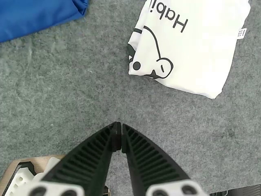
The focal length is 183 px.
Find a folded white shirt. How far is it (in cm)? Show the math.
Position in the image: (191, 45)
Opposite edges: (136, 24), (234, 50)
Size in the image = sqrt((234 - 136)^2 + (50 - 24)^2) = 101 px
Actual size: about 14.1 cm
Distance from the camera = focal length * actual size / size in the image = 183 * 14.1 / 101 = 25.5 cm
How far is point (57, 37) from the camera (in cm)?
23.2
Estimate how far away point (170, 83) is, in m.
0.251
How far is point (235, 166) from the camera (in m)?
0.321
